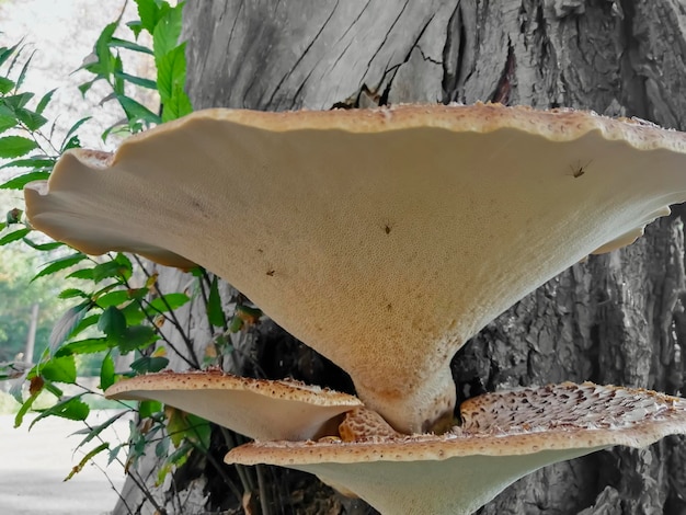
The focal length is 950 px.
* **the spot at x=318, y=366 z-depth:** 0.68 metres
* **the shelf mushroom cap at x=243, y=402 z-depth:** 0.54 metres
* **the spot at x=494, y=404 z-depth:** 0.59 metres
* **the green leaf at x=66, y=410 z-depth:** 0.72 metres
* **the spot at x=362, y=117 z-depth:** 0.43 metres
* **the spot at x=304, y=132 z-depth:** 0.43 metres
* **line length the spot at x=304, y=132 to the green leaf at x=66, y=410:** 0.38 metres
